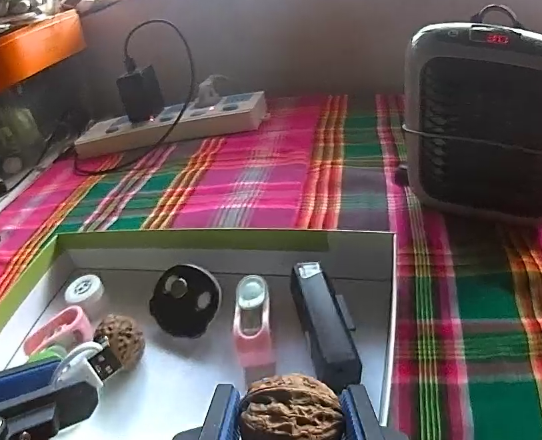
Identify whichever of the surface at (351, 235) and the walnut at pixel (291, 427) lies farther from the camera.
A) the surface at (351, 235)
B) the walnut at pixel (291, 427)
A) the surface at (351, 235)
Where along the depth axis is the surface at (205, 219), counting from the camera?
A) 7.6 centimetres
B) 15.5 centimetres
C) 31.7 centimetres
C) 31.7 centimetres
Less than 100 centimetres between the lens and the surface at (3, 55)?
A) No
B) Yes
B) Yes
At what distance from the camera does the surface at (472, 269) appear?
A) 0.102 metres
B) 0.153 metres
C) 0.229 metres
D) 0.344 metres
C) 0.229 metres
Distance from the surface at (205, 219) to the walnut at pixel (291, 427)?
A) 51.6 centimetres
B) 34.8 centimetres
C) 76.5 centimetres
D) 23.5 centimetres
D) 23.5 centimetres
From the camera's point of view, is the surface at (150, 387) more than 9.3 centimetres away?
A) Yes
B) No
A) Yes
